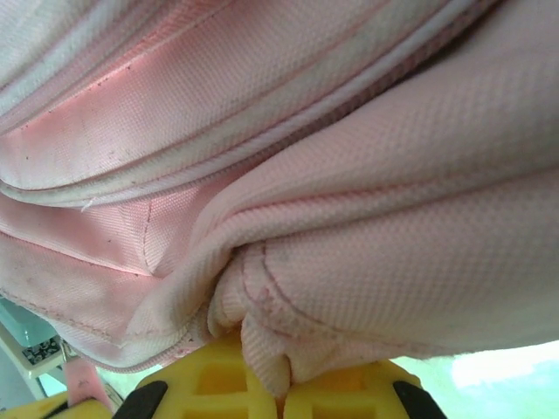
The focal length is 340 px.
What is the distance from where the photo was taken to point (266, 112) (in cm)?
6.9

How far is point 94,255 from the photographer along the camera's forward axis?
113mm

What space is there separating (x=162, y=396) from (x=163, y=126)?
0.186ft

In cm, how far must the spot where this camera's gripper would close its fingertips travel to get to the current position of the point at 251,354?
3.5

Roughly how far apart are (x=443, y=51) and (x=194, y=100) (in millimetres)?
50

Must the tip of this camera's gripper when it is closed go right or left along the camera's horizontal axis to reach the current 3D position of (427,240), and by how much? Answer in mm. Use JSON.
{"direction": "right", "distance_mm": 23}

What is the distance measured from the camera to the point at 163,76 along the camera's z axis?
77 mm

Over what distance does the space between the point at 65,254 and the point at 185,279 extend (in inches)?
2.79

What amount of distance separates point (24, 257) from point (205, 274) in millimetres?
90

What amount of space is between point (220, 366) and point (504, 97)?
0.069 metres

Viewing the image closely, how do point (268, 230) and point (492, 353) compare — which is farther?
point (492, 353)

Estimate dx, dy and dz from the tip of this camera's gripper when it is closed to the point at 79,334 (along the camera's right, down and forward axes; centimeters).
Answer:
(-6.2, 0.2, 1.2)

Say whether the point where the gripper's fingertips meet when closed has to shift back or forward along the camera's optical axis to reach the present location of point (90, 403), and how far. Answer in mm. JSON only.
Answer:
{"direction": "forward", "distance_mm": 32}

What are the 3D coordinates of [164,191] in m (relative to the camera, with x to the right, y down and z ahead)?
(-0.030, -0.006, 0.090)

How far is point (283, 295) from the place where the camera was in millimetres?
61

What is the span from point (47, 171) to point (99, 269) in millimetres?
35

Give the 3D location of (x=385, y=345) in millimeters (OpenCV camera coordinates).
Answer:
(20, 24, 63)

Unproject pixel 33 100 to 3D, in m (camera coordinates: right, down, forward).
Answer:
(-0.066, -0.030, 0.092)

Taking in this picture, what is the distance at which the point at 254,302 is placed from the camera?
2.40 inches

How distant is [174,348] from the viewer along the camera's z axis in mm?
84

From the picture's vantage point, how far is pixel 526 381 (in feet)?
0.295

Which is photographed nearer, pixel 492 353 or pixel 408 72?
pixel 408 72

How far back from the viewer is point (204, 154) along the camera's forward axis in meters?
0.079

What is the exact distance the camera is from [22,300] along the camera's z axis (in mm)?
114
